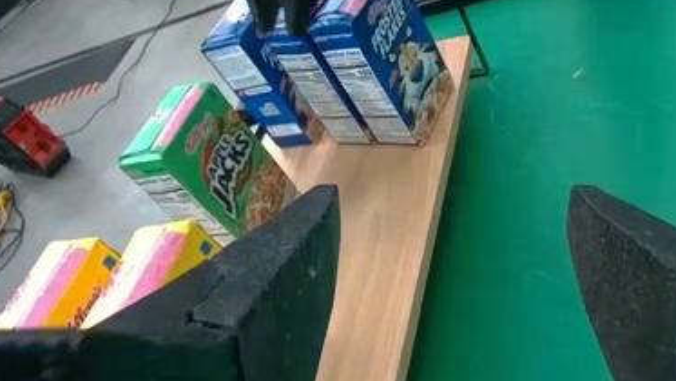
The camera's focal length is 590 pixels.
Sideways, where's the blue cereal box at 238,53 compared to the fingertips?
Answer:
left: 138 millimeters
Sideways, where's the green box at 198,162 compared to the fingertips?
Answer:
left: 146 millimeters
Sideways, where's the yellow box at 169,247 compared to the fingertips?
Answer:
left: 126 millimeters
Wrist camera view: which way, up or down, to aim the gripper at the yellow box at 169,247?
Answer:
down
How far should I advance the hand so its fingertips are level with the yellow box at 169,247?
Answer:
151 millimeters
What's the forward offset of the blue cereal box at 238,53 from the fingertips along the tool axis?
Answer:
343 millimeters
